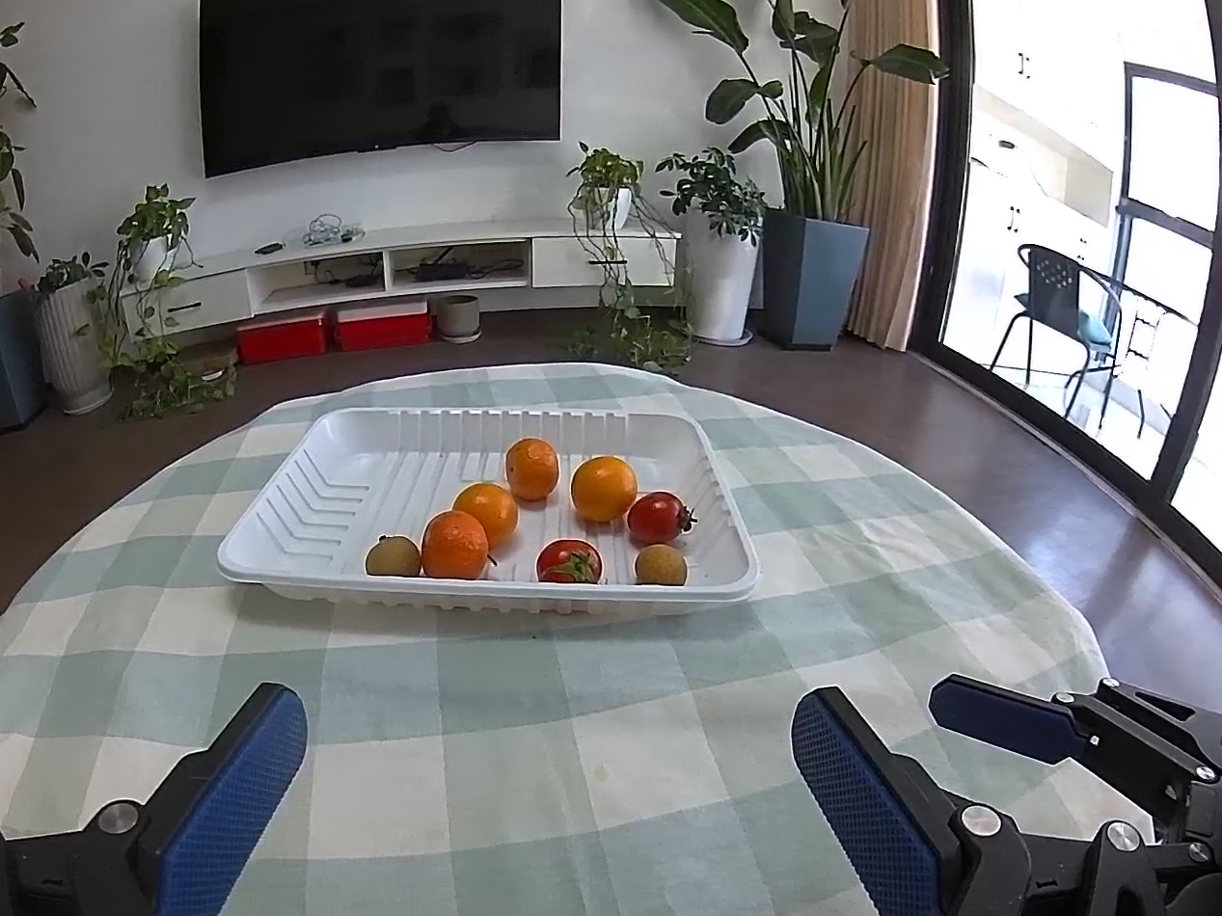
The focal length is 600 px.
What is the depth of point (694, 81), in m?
1.811
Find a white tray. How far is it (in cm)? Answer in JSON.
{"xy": [365, 476], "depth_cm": 40.0}
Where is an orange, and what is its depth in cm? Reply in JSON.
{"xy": [606, 481], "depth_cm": 34.0}
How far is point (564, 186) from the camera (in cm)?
203.5
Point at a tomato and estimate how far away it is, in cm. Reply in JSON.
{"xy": [568, 559], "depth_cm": 27.9}
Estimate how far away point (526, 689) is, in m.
0.251
